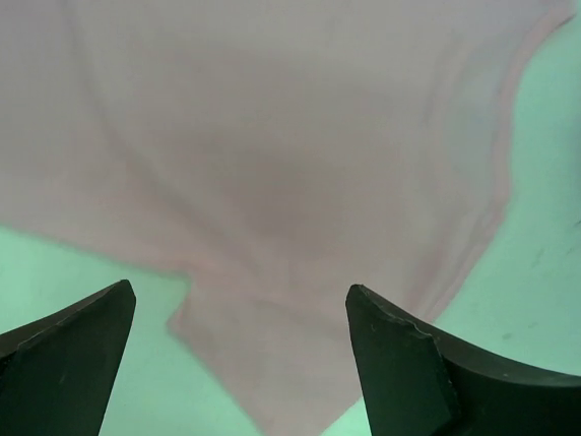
Input: The gripper tips — how far from the pink cloth near (286, 151)?
A) 22 cm B) 14 cm
Output: A) 22 cm
